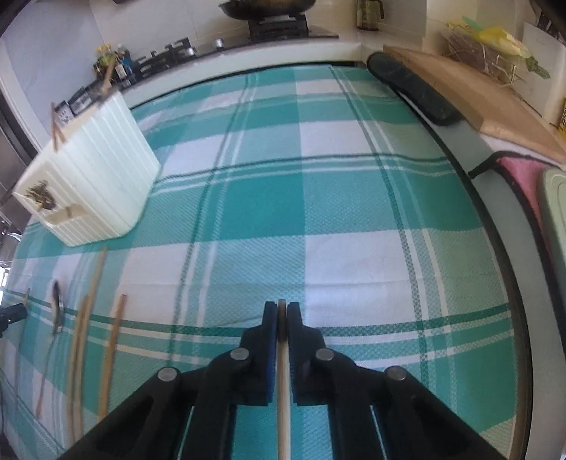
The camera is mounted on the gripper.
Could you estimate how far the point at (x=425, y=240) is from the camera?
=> about 16.4 cm
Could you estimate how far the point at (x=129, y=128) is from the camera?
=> about 20.3 cm
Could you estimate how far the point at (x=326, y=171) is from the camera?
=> about 22.1 cm
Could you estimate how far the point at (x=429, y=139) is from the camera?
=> about 23.9 cm
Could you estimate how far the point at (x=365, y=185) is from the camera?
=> about 20.5 cm
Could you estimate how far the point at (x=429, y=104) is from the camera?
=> about 21.5 cm
